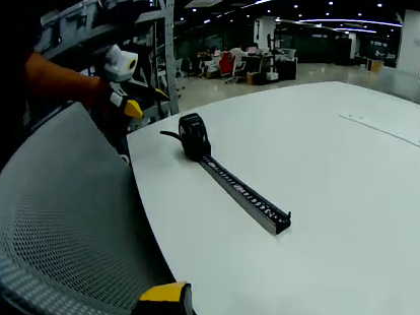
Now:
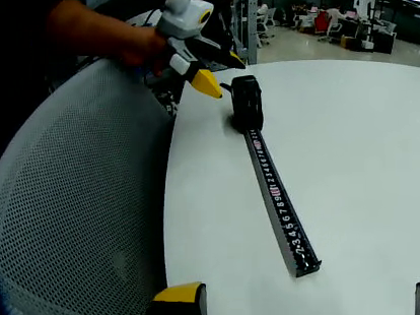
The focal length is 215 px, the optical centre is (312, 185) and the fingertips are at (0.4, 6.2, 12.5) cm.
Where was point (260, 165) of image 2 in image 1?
[220, 176]
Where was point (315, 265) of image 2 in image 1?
[287, 219]
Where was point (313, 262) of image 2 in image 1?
[285, 217]
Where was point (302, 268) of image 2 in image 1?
[279, 226]
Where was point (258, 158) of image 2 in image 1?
[216, 172]
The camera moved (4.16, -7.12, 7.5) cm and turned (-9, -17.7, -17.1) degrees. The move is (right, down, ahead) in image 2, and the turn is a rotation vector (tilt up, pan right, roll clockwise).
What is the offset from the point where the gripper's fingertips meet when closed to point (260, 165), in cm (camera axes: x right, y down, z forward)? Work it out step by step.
In image 1: (220, 176)
Lens distortion: too large to triangulate
Depth ≈ 27.9 cm
Right of the camera ≈ -7.0 cm
Down from the camera ≈ -2.7 cm
Offset = (right, down, depth) - fingertips = (-7.0, -2.7, 27.9) - (0.4, 6.2, 12.5) = (-7.4, -8.9, 15.4) cm
Between the fingers? no
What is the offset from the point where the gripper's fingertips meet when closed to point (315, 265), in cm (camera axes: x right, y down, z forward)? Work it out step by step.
In image 1: (287, 219)
Lens distortion: small
Corrected for the turn = (287, 219) rotated by (9, 17.7, 17.1) degrees = (349, 186)
Shift in y = 186 - 265 = -79 px
Pixels from centre = 186 - 185 = 1 px
Depth = (focal length * move down - pixels from centre * move ahead) / shift = (215 * (-7.12) - 1 * 7.5) / (-79) = (-1530.8 - 7.5) / (-79) = -1538.3 / (-79) = 19.5 cm
Right of the camera ≈ 0.2 cm
Down from the camera ≈ 7.7 cm
Offset = (right, down, depth) - fingertips = (0.2, 7.7, 19.5) - (0.4, 6.2, 12.5) = (-0.2, 1.5, 7.0) cm
Between the fingers? no
